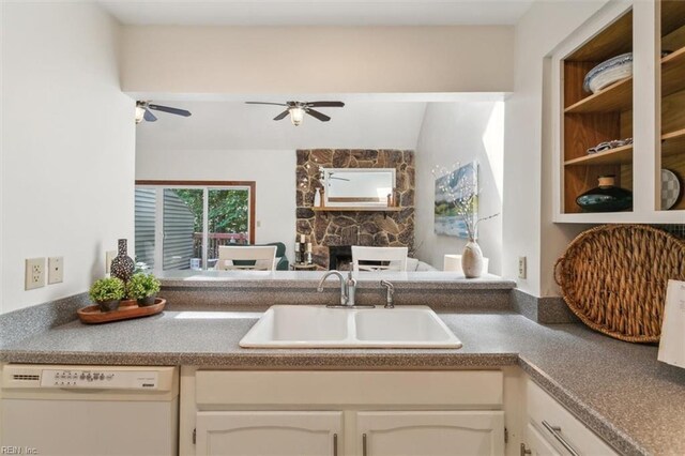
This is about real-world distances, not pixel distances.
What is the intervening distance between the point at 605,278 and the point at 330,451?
117 cm

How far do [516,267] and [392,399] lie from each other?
93 cm

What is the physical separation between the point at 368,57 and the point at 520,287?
1302mm

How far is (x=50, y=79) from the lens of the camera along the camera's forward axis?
1.38m

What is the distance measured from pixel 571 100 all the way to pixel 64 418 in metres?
2.10

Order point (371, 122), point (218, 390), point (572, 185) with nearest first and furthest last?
point (218, 390) < point (572, 185) < point (371, 122)

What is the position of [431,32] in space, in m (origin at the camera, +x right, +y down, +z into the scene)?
(0.43, -0.94, 1.80)

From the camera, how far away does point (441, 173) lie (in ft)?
15.0

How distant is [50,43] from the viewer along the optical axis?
138 cm

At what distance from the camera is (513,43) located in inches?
70.4

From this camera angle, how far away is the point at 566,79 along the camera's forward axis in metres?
1.48

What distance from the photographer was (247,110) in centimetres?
579

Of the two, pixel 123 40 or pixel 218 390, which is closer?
pixel 218 390

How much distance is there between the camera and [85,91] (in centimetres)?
157

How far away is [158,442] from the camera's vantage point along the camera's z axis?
117 centimetres

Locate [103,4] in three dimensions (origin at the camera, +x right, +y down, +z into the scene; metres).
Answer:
(-1.06, -0.99, 1.65)

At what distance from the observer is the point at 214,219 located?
6598 millimetres

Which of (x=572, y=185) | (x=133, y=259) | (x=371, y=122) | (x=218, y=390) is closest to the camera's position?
(x=218, y=390)

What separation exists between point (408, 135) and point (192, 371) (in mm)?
5656

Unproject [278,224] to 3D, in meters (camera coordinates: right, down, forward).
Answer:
(-1.10, -0.06, 6.43)

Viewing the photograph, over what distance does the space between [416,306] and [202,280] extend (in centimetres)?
105

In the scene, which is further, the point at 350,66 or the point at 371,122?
the point at 371,122

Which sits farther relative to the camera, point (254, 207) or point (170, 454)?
point (254, 207)
